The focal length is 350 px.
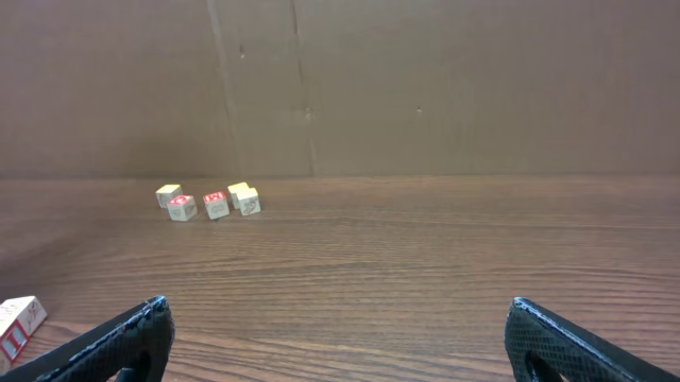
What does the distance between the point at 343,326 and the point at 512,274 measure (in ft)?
0.624

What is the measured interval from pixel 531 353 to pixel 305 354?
0.253 metres

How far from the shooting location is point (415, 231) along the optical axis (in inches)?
17.94

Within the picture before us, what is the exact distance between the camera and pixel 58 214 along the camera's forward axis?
0.602m

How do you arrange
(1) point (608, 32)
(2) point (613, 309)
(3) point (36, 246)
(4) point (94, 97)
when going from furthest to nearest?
(4) point (94, 97)
(3) point (36, 246)
(1) point (608, 32)
(2) point (613, 309)

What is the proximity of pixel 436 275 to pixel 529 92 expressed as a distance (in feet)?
1.120

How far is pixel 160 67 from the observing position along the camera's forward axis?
0.619m

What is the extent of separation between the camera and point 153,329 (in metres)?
0.086

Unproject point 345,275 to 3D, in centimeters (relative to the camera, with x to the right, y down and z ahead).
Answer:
(1.0, 9.7, 39.1)

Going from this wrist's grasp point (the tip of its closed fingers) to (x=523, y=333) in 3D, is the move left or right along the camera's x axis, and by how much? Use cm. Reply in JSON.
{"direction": "right", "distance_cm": 4.7}

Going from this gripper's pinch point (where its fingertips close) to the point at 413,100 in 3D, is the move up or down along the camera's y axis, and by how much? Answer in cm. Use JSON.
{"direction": "up", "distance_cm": 18.1}

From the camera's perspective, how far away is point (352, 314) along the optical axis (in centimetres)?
33.7

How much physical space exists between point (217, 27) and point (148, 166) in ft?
1.086

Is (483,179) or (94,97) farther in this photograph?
(94,97)

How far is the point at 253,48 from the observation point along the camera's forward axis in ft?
1.879

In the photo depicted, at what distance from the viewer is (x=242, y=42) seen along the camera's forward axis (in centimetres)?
57.2

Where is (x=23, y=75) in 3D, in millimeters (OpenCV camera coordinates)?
(-627, -228, 684)

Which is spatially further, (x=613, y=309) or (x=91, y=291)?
(x=91, y=291)

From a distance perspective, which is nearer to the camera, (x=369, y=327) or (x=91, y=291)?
(x=369, y=327)

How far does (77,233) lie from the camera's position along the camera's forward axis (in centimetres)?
53.1

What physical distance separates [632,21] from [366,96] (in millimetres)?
378

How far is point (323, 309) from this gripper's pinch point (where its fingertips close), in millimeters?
266

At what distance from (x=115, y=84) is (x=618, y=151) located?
0.885 meters

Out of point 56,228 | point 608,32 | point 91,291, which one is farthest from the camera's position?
point 56,228

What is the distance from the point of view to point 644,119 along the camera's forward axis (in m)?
0.512

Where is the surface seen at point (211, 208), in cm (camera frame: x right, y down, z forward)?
(-19.1, 2.9, 52.7)

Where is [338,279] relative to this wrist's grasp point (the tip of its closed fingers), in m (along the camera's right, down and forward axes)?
(0.002, 0.066, 0.290)
